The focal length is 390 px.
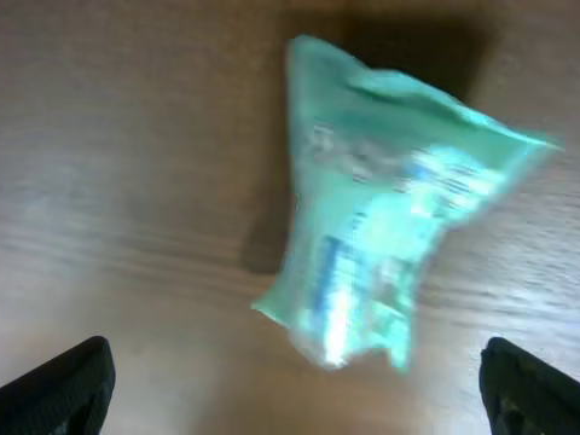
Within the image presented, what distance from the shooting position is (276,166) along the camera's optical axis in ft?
0.549

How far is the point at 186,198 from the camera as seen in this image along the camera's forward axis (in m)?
0.188

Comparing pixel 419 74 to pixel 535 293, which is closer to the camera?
pixel 419 74

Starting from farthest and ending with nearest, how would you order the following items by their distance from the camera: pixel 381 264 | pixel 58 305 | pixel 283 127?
pixel 58 305 → pixel 283 127 → pixel 381 264

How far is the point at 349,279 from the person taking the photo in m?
0.130

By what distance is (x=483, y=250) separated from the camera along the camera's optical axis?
0.537 ft

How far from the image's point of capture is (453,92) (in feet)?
0.445

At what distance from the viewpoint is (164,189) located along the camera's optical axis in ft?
0.616

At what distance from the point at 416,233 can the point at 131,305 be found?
0.186 meters

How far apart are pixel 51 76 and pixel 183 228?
8.9cm

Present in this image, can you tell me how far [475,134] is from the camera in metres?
0.107

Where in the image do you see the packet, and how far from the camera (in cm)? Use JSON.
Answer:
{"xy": [393, 261], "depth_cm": 12.9}

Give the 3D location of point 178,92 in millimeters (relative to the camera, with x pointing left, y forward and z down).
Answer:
(46, 161, -51)

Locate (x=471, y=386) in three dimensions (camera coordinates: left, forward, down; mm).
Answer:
(-96, 205, 89)

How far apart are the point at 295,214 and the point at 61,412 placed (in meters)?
0.118

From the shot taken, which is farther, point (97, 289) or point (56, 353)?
point (56, 353)

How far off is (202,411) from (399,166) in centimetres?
24.8

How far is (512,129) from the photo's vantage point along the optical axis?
0.137 m
